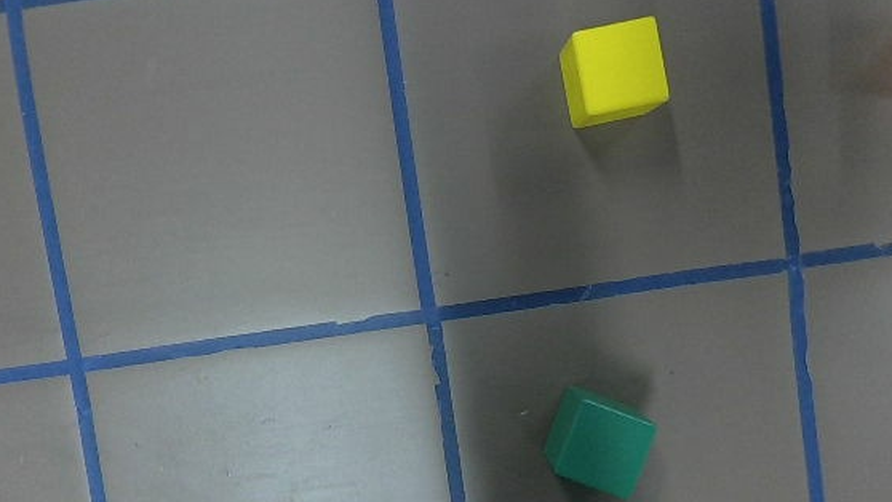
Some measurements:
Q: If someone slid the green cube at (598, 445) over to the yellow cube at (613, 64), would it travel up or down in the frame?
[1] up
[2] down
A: 1
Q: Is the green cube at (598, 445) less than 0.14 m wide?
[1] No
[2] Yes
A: 2
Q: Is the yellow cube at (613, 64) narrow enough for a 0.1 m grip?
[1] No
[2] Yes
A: 2
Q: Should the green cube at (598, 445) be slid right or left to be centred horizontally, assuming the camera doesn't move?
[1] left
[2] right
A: 1
